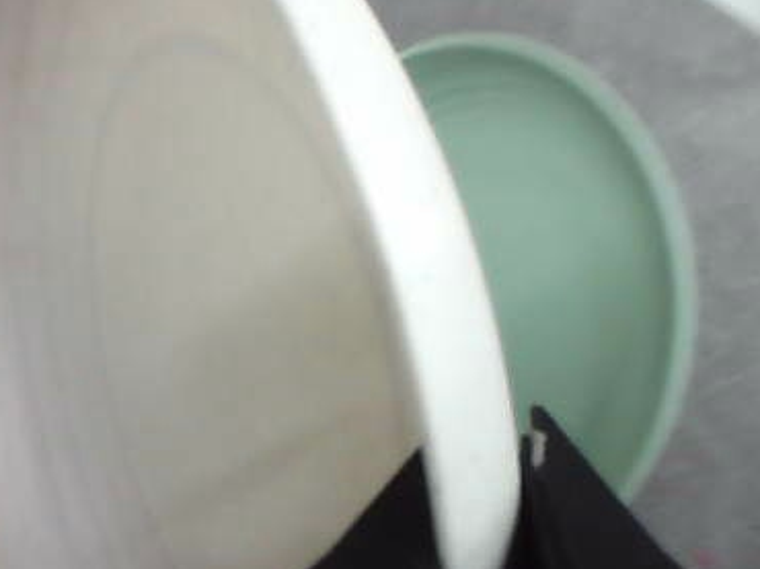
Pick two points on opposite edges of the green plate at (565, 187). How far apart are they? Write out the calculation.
Real size ≈ 16.2 cm
Edges: (513, 38), (648, 469)
Apparent size = √((648 − 513)² + (469 − 38)²) = 452 px
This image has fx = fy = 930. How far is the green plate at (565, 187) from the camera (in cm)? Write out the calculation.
Distance = focal length × real size ÷ apparent size = 930 × 16.2 ÷ 452 = 33.3 cm
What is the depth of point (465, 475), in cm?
8.7
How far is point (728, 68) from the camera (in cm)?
80.3
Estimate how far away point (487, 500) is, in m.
0.090
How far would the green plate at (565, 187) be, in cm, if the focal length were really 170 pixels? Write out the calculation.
Distance = focal length × real size ÷ apparent size = 170 × 16.2 ÷ 452 = 6.1 cm
